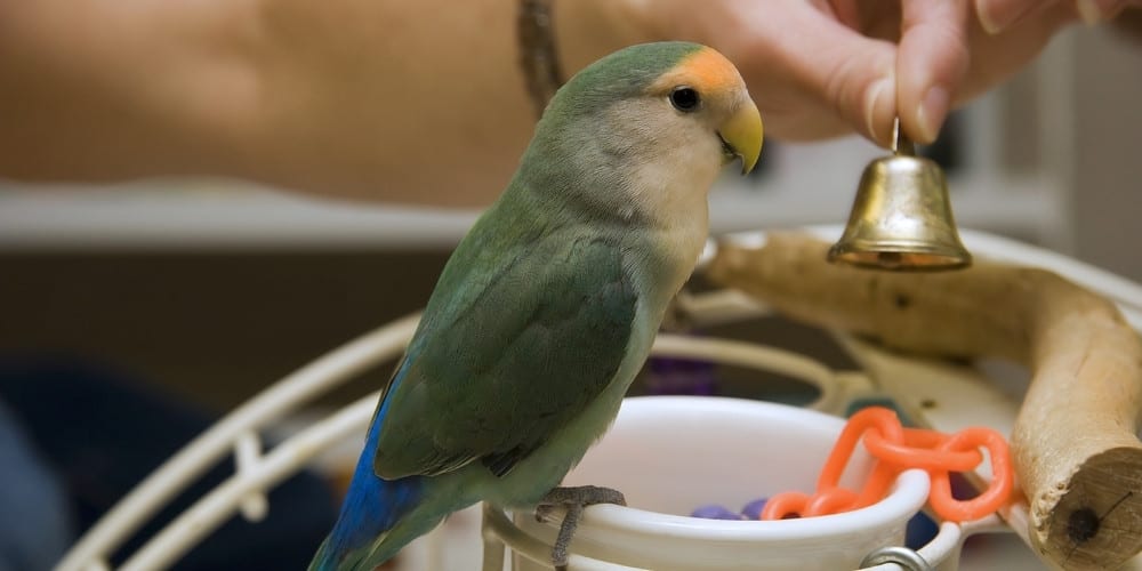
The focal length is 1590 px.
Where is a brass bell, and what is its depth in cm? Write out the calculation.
Pixel: (901, 216)
Opposite edges: (898, 119), (903, 270)
Size in the image = sqrt((903 - 898)**2 + (270 - 119)**2) = 151 px
Real size ~ 3.2 cm
Depth = focal length * real size / size in the image = 1590 * 3.2 / 151 = 33.7 cm
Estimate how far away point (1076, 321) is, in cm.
35.0
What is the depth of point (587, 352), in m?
0.307
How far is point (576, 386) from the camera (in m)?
0.306
